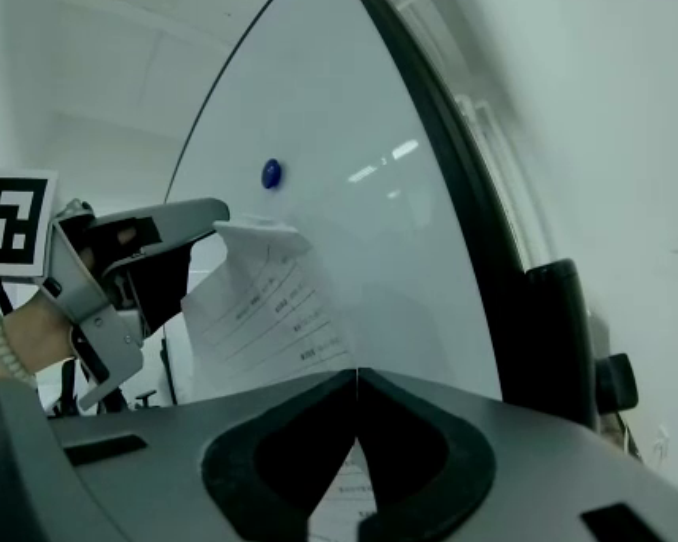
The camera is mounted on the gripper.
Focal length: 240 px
Is it the spot at <342, 255> or the spot at <297, 227> that's farther from the camera? spot at <297, 227>
The spot at <297, 178> farther than the spot at <474, 244> by, in millimeters? Roughly is fine. Just the number. 97
How far is the spot at <342, 255> to the spot at <205, 271>, in millimeters? Roughly is fine. Just the number. 359
In the actual world, the spot at <457, 287> is how far from the spot at <474, 244>, in millimeters? Roughly is fine. Just the number. 22
Check if the spot at <371, 308> is closer to camera than the spot at <457, 287>. no
How far away does the spot at <205, 271> sit from the point where this was shot, in millimeters? Roughly is fine. Just the number. 414
